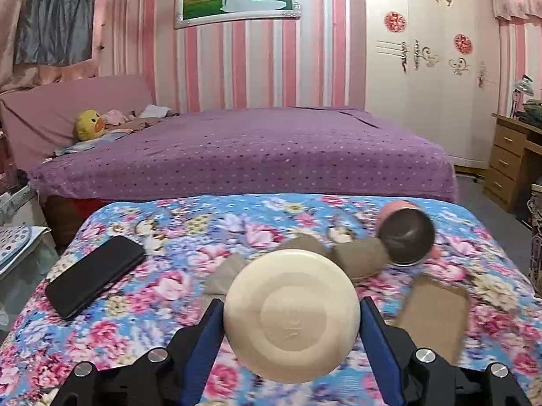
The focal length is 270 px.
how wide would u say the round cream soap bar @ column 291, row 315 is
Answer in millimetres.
56

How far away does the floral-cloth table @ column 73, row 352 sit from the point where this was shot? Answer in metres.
0.189

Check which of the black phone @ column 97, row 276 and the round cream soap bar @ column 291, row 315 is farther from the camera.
black phone

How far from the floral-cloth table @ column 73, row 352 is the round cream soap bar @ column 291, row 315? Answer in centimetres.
25.5

